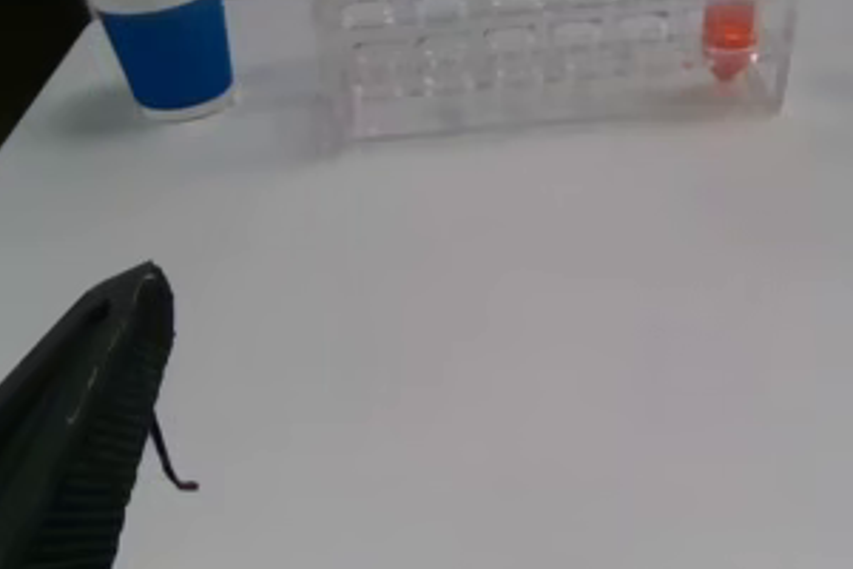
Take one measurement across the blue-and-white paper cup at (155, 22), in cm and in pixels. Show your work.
Physical size ≈ 6.3 cm
Endpoints: (106, 29), (221, 14)
Size in pixels = √((221 − 106)² + (29 − 14)²) = 116 px
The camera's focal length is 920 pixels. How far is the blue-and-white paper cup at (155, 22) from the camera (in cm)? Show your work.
Depth = focal length × physical size / size in pixels = 920 × 6.3 / 116 = 50.0 cm
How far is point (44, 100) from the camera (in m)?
0.577
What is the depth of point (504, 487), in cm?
31.4
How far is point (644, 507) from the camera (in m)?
0.302
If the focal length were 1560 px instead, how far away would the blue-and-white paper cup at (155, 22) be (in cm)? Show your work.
Depth = focal length × physical size / size in pixels = 1560 × 6.3 / 116 = 84.7 cm
